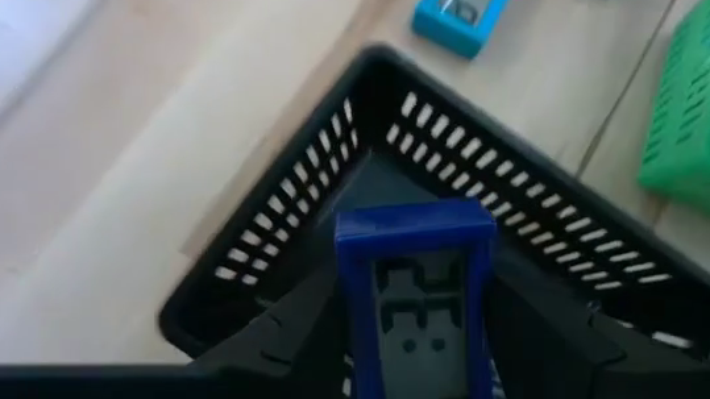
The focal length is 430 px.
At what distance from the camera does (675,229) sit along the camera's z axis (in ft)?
0.631

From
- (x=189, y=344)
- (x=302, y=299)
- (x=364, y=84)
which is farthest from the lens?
(x=364, y=84)

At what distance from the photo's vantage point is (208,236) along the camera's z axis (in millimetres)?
179

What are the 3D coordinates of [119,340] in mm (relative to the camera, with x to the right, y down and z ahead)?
(-92, 55, 171)

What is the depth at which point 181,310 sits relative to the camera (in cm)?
12.1

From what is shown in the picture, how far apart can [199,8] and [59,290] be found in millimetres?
132

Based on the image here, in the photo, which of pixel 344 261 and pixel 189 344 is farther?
pixel 189 344

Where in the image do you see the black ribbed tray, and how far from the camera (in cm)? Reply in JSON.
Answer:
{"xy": [283, 156], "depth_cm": 13.3}

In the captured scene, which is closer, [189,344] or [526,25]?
[189,344]

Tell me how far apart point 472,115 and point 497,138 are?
12 millimetres

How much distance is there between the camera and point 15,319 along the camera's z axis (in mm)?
170

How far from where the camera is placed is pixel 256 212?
132mm

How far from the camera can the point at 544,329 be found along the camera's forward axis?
0.227 feet

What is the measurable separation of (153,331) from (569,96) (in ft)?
0.693

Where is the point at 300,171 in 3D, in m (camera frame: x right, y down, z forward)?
(-0.019, -0.010, 0.157)

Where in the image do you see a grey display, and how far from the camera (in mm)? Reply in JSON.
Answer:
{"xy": [415, 302], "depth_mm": 94}

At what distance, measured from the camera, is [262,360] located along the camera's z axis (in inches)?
2.33

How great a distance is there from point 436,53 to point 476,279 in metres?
0.138

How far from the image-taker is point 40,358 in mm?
168
